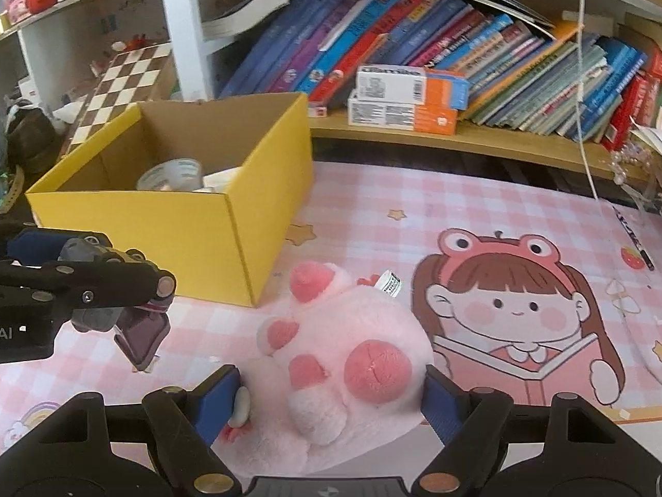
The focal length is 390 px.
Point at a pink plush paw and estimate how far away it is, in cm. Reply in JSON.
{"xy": [377, 368], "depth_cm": 11.5}
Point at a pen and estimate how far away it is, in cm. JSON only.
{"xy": [620, 217], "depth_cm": 40.7}
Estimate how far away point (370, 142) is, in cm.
56.0
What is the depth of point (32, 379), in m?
0.28
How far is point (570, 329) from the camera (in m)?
0.30
